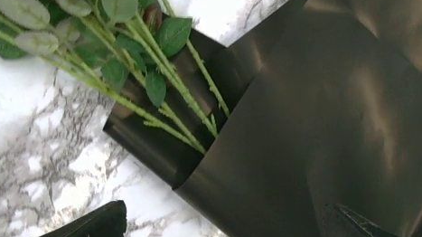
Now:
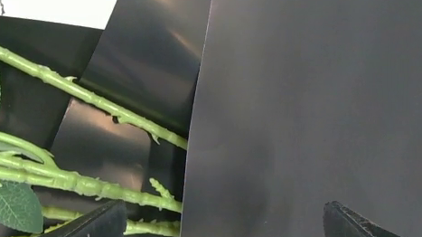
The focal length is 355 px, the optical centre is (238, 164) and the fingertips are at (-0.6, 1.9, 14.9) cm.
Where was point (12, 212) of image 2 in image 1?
[153, 92]
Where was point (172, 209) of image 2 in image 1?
[213, 134]
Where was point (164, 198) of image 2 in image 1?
[213, 126]
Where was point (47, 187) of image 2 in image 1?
[174, 88]
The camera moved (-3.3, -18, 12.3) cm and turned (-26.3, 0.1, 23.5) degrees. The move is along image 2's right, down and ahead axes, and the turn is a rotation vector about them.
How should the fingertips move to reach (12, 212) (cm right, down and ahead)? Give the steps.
Match in image 1: (153, 92)
Lens distortion: small
Corrected for the turn = (153, 92) rotated by (26.3, -0.1, -23.5) degrees = (71, -51)
Parallax in y = -51 - 212 = -263 px
Pixels from centre = -51 - 164 = -215 px
Depth = (focal length * move down - pixels from centre * move ahead) / parallax = (355 * (-18) - (-215) * 12.3) / (-263) = (-6390 - (-2644.5)) / (-263) = -3745.5 / (-263) = 14.2 cm
Right of the camera = (x - centre x) * depth / focal length = (12 - 238) * 14.2 / 355 = -9.0 cm
Down from the camera = (y - centre y) * depth / focal length = (212 - 164) * 14.2 / 355 = 1.9 cm
From the fingertips = (right, down, depth) - fingertips = (-9.0, 1.9, 14.2) - (-0.6, 1.9, 14.9) = (-8.4, 0.0, -0.7) cm
Would closing now pinch that exact spot? no
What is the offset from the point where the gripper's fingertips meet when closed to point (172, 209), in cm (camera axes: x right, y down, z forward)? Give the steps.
Match in image 1: (213, 134)
Lens distortion: small
Corrected for the turn = (213, 134) rotated by (26.3, -0.1, -23.5) degrees = (160, -29)
Parallax in y = -29 - 209 = -238 px
Pixels from centre = -29 - 164 = -193 px
Depth = (focal length * move down - pixels from centre * move ahead) / parallax = (355 * (-18) - (-193) * 12.3) / (-238) = (-6390 - (-2373.9)) / (-238) = -4016.1 / (-238) = 16.9 cm
Right of the camera = (x - centre x) * depth / focal length = (172 - 238) * 16.9 / 355 = -3.1 cm
Down from the camera = (y - centre y) * depth / focal length = (209 - 164) * 16.9 / 355 = 2.1 cm
From the fingertips = (right, down, depth) - fingertips = (-3.1, 2.1, 16.9) - (-0.6, 1.9, 14.9) = (-2.5, 0.2, 2.0) cm
Would closing now pinch that exact spot? maybe
